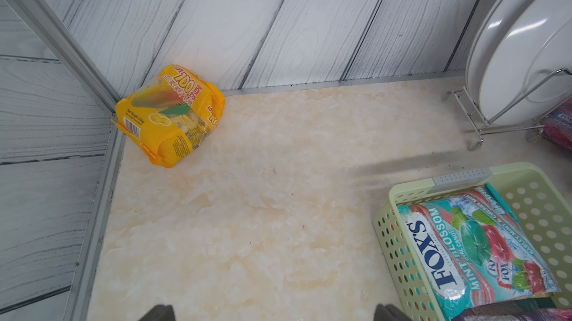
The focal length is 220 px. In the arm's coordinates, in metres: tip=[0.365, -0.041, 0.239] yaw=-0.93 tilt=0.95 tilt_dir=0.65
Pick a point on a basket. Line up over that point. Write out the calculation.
Basket: pixel (521, 181)
Spot straight below the gripper: (269, 308)
Gap right in the picture ≈ 0.354 m
Gap up in the picture ≈ 0.148 m
Picture right, in the arm's axes = (cos(yaw), sin(yaw)) = (cos(-0.93), sin(-0.93)) = (0.598, -0.802)
Picture up, in the arm's axes = (-sin(yaw), cos(yaw)) = (0.802, 0.598)
Move = gap right * picture right + gap up * picture up = 0.354 * (0.598, -0.802) + 0.148 * (0.802, 0.598) = (0.330, -0.195) m
Goal = tip + move = (0.365, -0.041) + (0.330, -0.195) = (0.695, -0.236) m
Distance to move = sqrt(0.330^2 + (-0.195)^2) = 0.383 m
Lined up already (within 0.02 m)? 0.383 >= 0.02, so no
